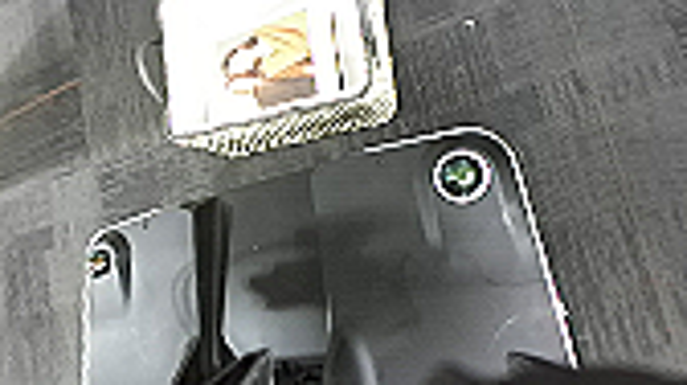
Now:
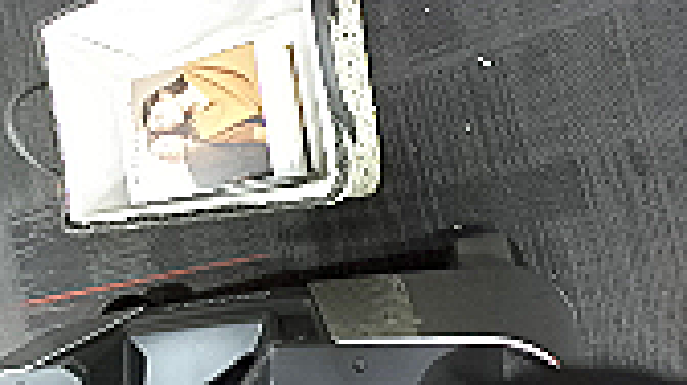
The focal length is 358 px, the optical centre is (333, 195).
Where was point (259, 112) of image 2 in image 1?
[308, 54]
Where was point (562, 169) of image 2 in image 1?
[527, 94]
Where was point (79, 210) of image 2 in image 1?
[178, 129]
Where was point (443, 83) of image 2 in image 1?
[441, 40]
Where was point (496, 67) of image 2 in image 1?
[479, 26]
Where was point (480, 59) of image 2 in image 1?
[467, 21]
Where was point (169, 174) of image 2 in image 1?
[241, 104]
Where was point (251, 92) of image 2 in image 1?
[304, 42]
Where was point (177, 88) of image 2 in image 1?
[249, 44]
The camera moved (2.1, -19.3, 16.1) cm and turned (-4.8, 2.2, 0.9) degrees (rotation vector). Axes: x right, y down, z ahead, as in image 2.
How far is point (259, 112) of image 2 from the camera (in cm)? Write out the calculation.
Same point in image 1: (308, 54)
Lens distortion: small
Corrected for the turn = (308, 54) rotated by (4.8, -2.2, -0.9) degrees = (290, 18)
Parallax in y = 18 - 112 = -94 px
Pixels from centre = 18 - 195 = -177 px
Depth = (focal length × move down - pixels from centre × move ahead) / parallax = (358 × (-19.3) - (-177) × 16.1) / (-94) = (-6909.4 - (-2849.7)) / (-94) = -4059.7 / (-94) = 43.2 cm
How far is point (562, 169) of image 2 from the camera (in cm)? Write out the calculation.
Same point in image 1: (527, 94)
Lens distortion: small
Corrected for the turn = (527, 94) rotated by (4.8, -2.2, -0.9) degrees = (513, 60)
Parallax in y = 60 - 169 = -109 px
Pixels from centre = 60 - 195 = -135 px
Depth = (focal length × move down - pixels from centre × move ahead) / parallax = (358 × (-19.3) - (-135) × 16.1) / (-109) = (-6909.4 - (-2173.5)) / (-109) = -4735.9 / (-109) = 43.4 cm
